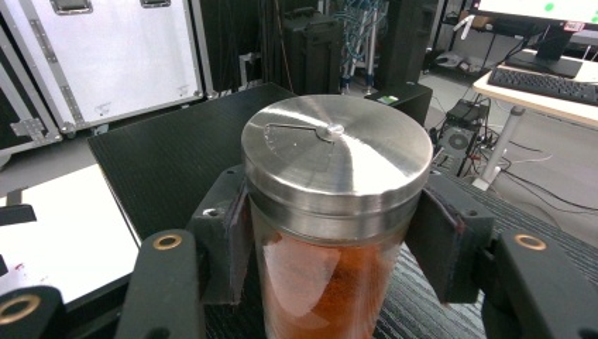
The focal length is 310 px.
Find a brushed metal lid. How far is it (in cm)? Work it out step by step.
Location: (337, 150)
Edge pixels: (244, 156), (430, 156)
Span in pixels = 430 − 244 = 186 px
Real span ≈ 4.3 cm
Distance = focal length × real span / span in pixels = 310 × 4.3 / 186 = 7.2 cm
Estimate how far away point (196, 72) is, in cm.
203.5
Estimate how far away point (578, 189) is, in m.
1.552
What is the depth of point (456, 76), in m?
2.662
